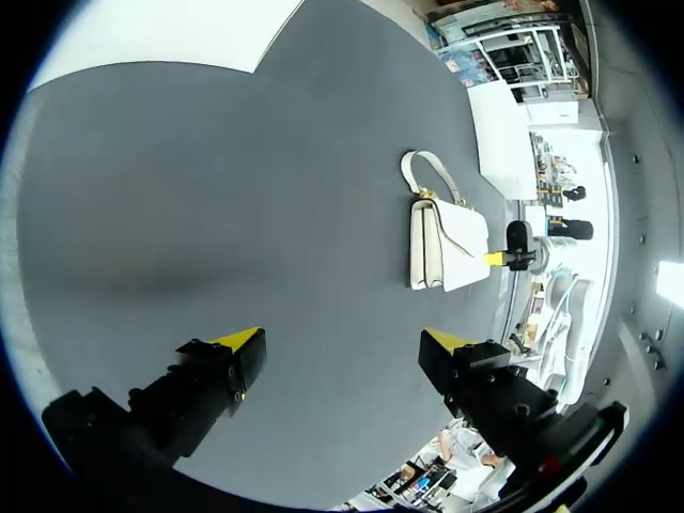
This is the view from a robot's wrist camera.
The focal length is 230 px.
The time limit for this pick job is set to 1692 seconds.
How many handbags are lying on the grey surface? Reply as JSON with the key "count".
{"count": 1}
Find the distance between the spot at (444, 246) and the camera. Measure in mm. Roughly is fine. Leave out the unit.
300
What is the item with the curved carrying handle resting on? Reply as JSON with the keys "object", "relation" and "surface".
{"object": "white handbag", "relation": "on", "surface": "grey tabletop"}
From this vantage point, how far off is the surface at (162, 355) in mm? Roughly is fine. Leave out the unit.
152
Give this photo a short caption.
White handbag on a grey tabletop
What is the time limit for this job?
The time limit is 1692 seconds.
